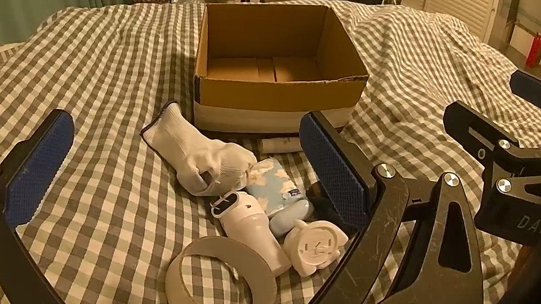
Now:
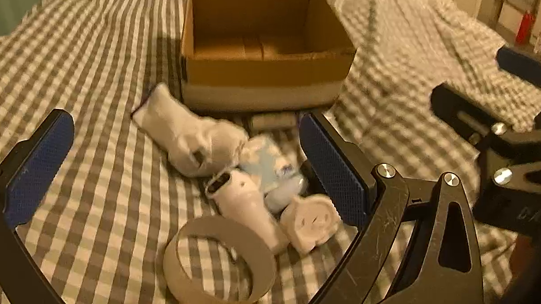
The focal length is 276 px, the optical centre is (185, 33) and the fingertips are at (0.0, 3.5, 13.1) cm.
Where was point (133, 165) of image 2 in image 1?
[142, 183]
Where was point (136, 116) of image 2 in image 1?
[146, 134]
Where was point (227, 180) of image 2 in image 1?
[234, 202]
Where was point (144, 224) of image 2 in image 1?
[148, 241]
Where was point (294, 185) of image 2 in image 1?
[300, 209]
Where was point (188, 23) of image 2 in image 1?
[202, 43]
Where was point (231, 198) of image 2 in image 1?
[236, 220]
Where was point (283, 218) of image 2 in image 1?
[287, 241]
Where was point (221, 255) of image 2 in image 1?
[223, 275]
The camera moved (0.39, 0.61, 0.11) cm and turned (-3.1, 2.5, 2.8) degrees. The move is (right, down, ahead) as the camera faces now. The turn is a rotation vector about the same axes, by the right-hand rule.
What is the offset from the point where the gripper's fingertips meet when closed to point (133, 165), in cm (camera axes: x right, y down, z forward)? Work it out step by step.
In image 1: (142, 183)
Lens distortion: too large to triangulate
Estimated depth ≈ 22.8 cm
Right of the camera ≈ -4.8 cm
Down from the camera ≈ 12.1 cm
Offset = (right, down, depth) - fingertips = (-4.8, 12.1, 22.8) - (0.0, 3.5, 13.1) = (-4.8, 8.6, 9.7) cm
Between the fingers? no
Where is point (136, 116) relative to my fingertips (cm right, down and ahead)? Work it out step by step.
In image 1: (146, 134)
Lens distortion: small
Corrected for the turn = (146, 134) rotated by (3.1, -2.5, -2.8) degrees = (139, 120)
Shift in y = 120 - 116 = 4 px, too small to triangulate
Estimated depth ≈ 29.2 cm
Right of the camera ≈ -5.5 cm
Down from the camera ≈ 9.2 cm
Offset = (right, down, depth) - fingertips = (-5.5, 9.2, 29.2) - (0.0, 3.5, 13.1) = (-5.5, 5.7, 16.1) cm
Between the fingers? no
